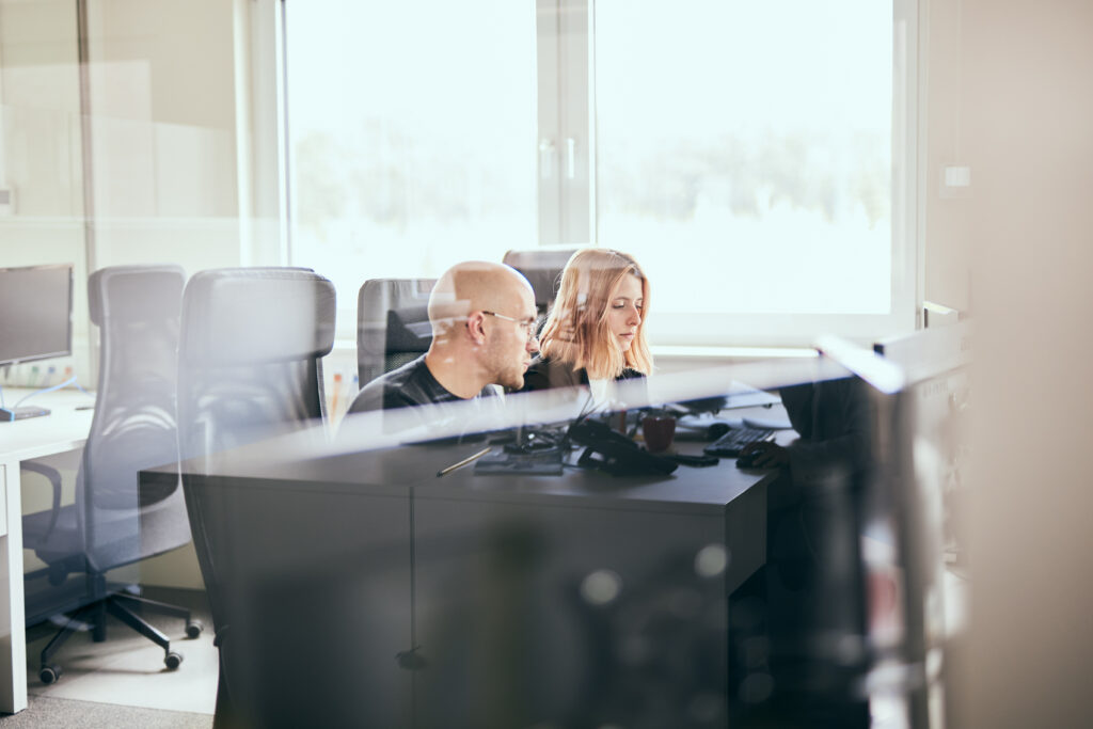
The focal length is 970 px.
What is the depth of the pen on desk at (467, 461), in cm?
184.5
